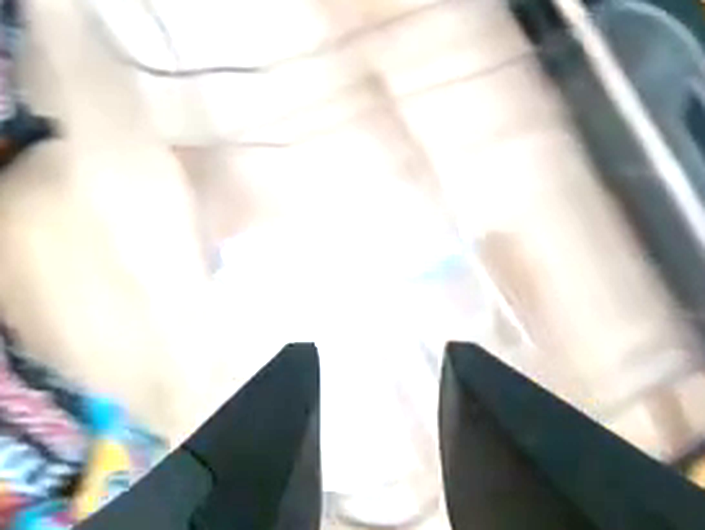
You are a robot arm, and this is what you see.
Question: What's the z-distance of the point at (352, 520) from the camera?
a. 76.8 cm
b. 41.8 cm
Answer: b

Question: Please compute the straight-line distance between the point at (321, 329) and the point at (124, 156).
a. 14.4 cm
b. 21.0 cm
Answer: a

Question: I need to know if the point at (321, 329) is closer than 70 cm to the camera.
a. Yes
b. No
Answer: a

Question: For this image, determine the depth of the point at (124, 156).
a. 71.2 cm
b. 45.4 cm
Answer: b

